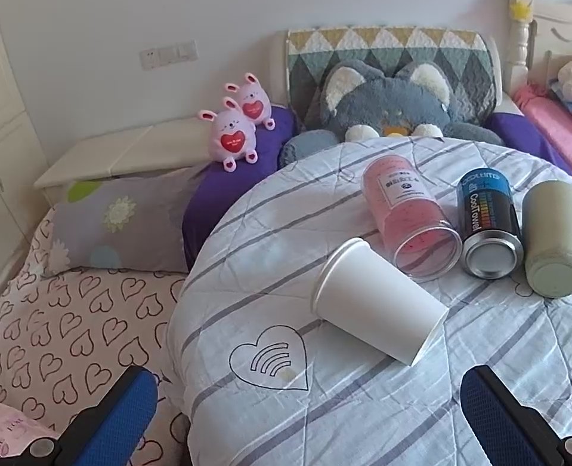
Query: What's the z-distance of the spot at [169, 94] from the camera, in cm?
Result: Roughly 142.2 cm from the viewpoint.
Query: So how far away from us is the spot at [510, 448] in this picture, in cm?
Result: 6.7 cm or so.
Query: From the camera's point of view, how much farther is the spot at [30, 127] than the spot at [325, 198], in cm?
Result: It's 112.8 cm deeper.
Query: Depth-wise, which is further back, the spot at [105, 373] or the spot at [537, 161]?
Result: My answer is the spot at [105, 373].
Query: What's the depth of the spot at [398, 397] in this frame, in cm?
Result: Roughly 24.1 cm.
